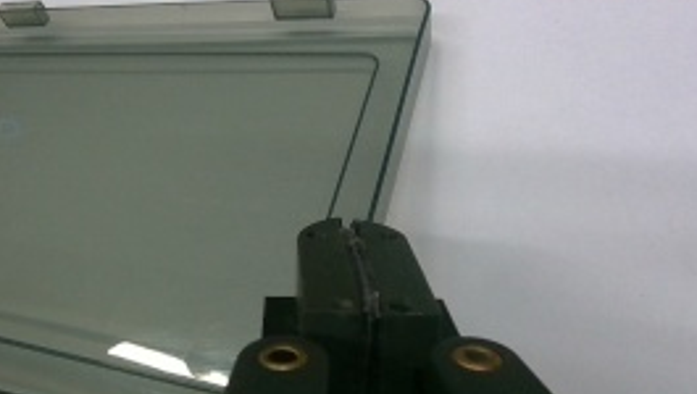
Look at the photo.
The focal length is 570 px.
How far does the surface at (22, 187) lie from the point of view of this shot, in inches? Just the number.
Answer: 7.1
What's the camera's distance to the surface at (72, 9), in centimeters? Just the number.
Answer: 22.6
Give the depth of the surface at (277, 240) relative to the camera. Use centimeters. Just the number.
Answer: 14.9
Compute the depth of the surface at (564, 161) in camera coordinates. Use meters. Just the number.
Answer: 0.149
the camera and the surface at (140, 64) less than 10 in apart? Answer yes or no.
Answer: Yes.
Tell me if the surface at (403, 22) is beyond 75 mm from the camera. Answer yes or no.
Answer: Yes.
